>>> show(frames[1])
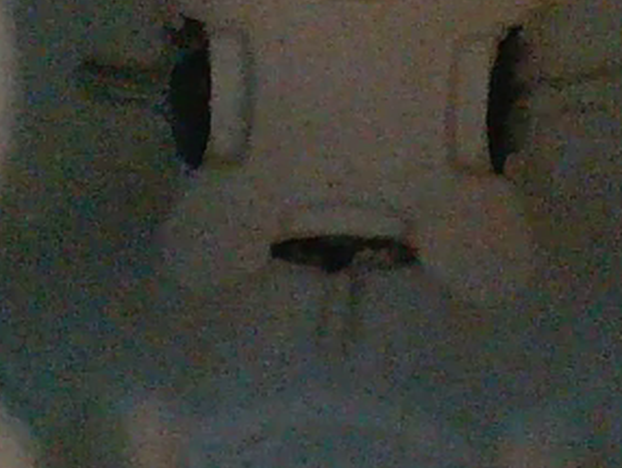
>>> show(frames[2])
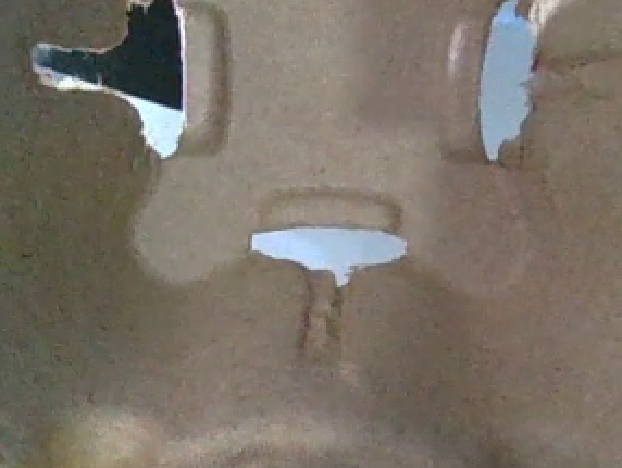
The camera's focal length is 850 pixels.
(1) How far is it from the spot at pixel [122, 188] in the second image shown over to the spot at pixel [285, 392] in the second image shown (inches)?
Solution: 1.3 inches
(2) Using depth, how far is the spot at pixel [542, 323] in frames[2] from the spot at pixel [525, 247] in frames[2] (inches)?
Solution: 0.4 inches
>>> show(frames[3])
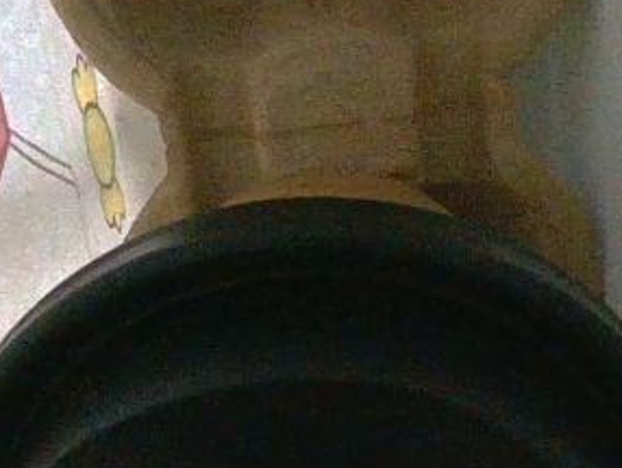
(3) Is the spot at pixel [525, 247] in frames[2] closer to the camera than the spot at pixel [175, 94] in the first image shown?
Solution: Yep
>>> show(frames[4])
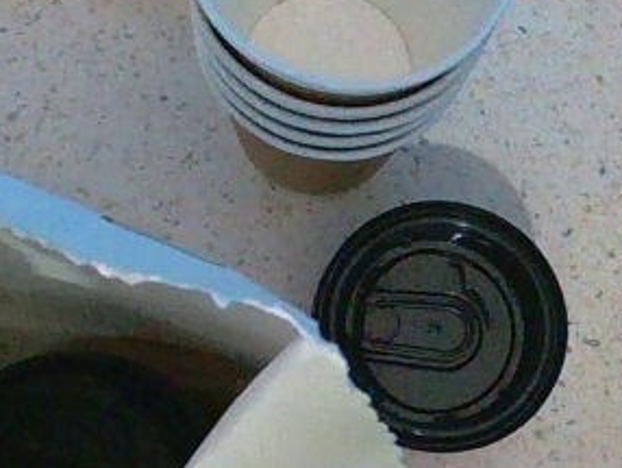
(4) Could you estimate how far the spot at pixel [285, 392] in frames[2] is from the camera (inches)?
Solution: 3.5 inches
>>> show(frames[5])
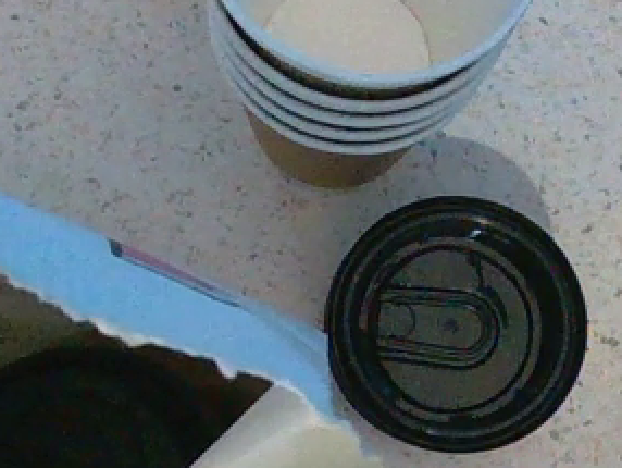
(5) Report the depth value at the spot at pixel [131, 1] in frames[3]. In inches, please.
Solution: 6.8 inches
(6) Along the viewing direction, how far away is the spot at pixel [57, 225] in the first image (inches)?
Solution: 4.2 inches
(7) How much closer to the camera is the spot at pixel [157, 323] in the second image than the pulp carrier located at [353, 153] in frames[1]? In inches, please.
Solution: 1.3 inches
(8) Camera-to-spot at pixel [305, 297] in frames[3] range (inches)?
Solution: 3.2 inches
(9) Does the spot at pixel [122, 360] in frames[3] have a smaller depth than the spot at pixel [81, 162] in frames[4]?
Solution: Yep
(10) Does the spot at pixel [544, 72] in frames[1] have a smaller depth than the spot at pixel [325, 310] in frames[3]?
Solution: Nope
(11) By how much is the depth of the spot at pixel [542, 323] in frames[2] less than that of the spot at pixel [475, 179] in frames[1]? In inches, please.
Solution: 1.2 inches
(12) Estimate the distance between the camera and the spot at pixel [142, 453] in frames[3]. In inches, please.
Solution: 2.9 inches
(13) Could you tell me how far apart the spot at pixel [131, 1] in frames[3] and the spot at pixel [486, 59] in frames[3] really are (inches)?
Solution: 2.8 inches
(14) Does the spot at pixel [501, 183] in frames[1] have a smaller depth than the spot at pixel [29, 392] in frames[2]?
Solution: Nope
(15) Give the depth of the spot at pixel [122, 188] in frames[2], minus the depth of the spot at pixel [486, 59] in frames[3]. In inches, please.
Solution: -2.8 inches
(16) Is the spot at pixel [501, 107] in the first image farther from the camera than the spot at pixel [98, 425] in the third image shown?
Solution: Yep
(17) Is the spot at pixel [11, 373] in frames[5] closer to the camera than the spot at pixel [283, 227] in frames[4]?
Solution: Yep
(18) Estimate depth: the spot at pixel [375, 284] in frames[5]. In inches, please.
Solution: 12.1 inches
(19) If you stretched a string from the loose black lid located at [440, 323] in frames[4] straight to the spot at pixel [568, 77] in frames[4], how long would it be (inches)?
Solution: 5.2 inches
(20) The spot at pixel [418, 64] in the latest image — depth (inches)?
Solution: 11.8 inches
